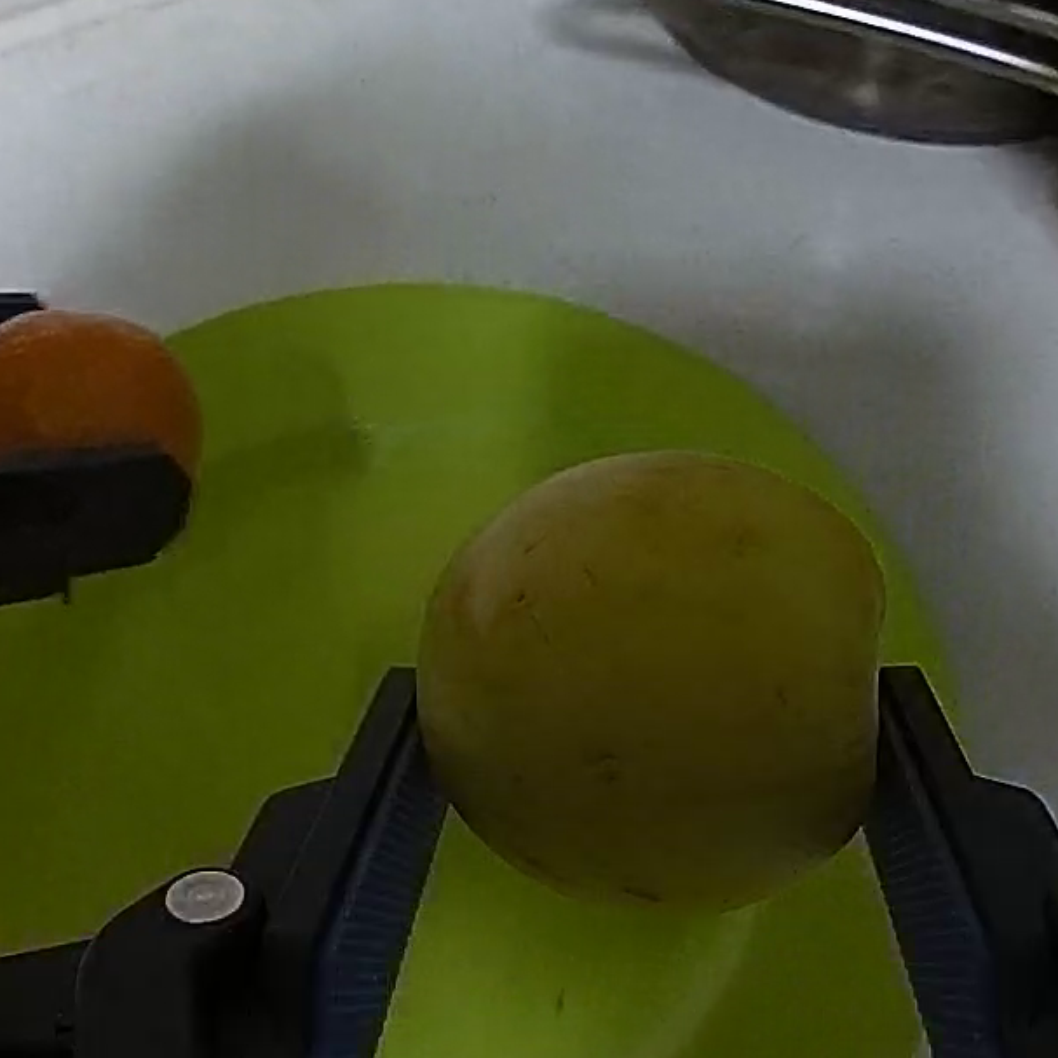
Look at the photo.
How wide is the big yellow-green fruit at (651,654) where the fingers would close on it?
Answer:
4.1 cm
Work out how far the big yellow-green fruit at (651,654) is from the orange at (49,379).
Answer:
10.5 cm
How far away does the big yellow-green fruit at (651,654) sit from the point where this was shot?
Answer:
8.5 cm
